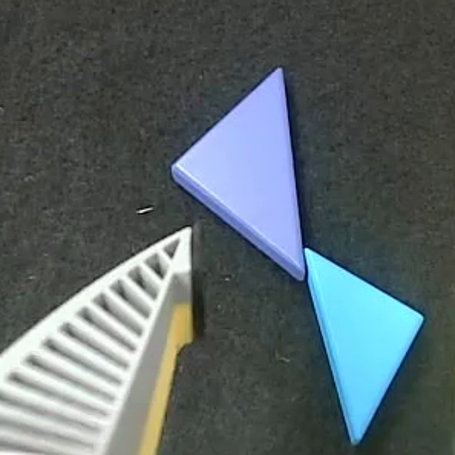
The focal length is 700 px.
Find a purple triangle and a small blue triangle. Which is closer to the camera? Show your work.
Purple triangle: at (250, 172), depth ~ 19.5 cm
Small blue triangle: at (360, 337), depth ~ 17.2 cm
Depths: 17.2 < 19.5
Closer: small blue triangle
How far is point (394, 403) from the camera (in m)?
0.171
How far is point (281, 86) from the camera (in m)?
0.211
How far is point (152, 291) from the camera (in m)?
0.113
